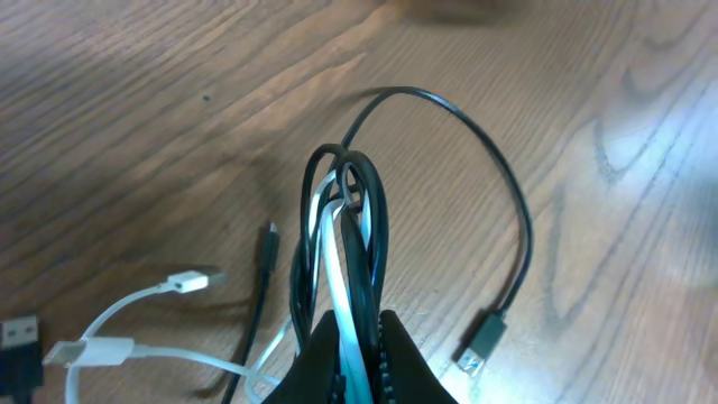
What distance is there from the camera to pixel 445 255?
24.4 cm

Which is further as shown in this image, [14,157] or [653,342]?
[653,342]

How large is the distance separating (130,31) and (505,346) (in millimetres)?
314

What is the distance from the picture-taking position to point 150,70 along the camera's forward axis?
225 mm

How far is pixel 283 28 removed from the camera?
0.26 metres

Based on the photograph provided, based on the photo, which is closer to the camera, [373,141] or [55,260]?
[55,260]

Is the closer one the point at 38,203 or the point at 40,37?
the point at 38,203

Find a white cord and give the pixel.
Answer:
[334,253]

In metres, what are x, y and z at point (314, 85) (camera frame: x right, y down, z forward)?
(-0.032, -0.081, 0.252)

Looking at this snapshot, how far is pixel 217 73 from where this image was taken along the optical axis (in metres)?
0.24

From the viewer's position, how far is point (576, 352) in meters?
0.25

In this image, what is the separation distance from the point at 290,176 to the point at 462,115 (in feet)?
0.46

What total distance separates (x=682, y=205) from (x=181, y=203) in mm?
401

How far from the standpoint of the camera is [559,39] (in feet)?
1.09

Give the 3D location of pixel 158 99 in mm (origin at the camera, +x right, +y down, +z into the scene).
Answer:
(-124, -63, 221)

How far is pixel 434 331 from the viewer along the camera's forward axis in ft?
0.75

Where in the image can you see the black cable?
(512,181)

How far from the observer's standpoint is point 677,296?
0.942ft

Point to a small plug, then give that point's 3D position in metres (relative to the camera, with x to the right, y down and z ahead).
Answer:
[482, 336], at (0.078, 0.086, 0.233)

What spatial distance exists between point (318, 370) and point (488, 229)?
0.712ft
